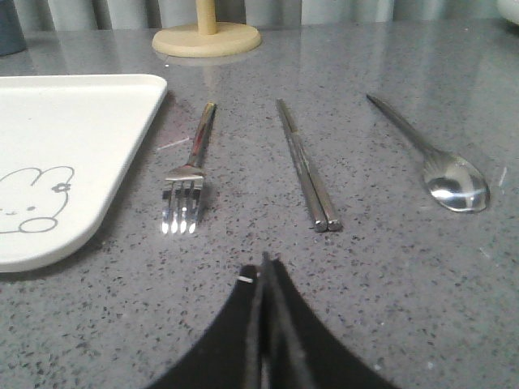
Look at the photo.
Looking at this frame, how far are the fingertips from the silver fork at (x=188, y=173)? Roughly is fine. Spell it out. Six inches
tool tip to the spoon at (x=442, y=166), distance please
Roughly is fine. Spell it out. Seven inches
